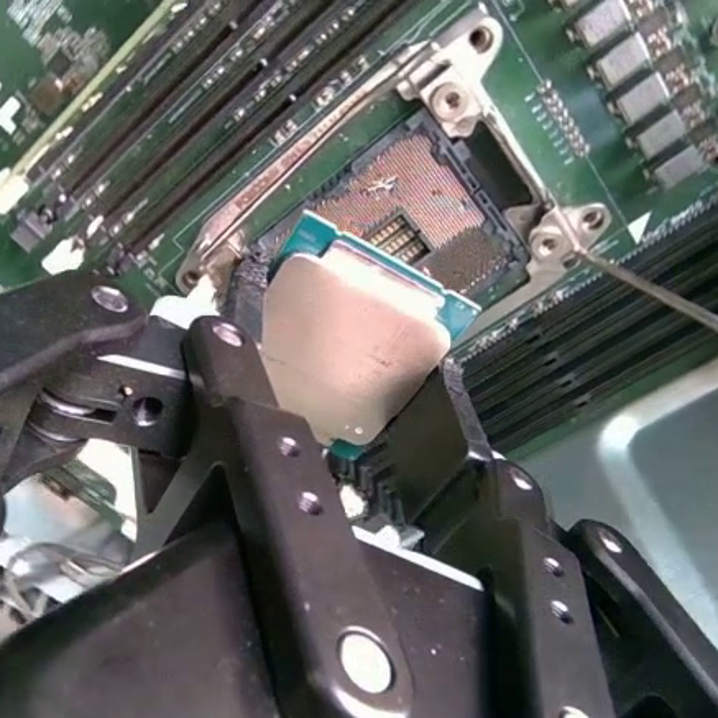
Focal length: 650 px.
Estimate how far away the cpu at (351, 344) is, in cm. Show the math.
Physical span ≈ 4.2 cm
Endpoints: (265, 295), (421, 384)
Span in pixels = √((421 - 265)² + (384 - 295)²) = 180 px
Distance from the camera = focal length × physical span / span in pixels = 650 × 4.2 / 180 = 15.2 cm
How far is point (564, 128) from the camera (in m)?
0.158
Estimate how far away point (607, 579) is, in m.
0.107
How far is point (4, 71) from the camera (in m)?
0.155
